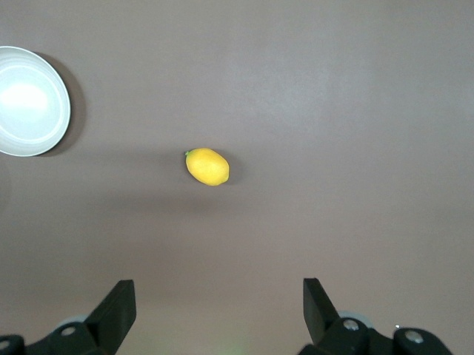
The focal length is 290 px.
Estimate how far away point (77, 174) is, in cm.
58.6
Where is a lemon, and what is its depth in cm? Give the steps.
Pixel: (207, 167)
Edges: (187, 167), (229, 167)
Apparent size = 229 - 187 = 42 px
Real size: about 8.1 cm
Depth = focal length * real size / apparent size = 290 * 8.1 / 42 = 55.9 cm
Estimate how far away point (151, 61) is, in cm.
54.0
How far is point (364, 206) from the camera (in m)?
0.601
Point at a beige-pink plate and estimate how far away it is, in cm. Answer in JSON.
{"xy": [30, 100], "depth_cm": 54.9}
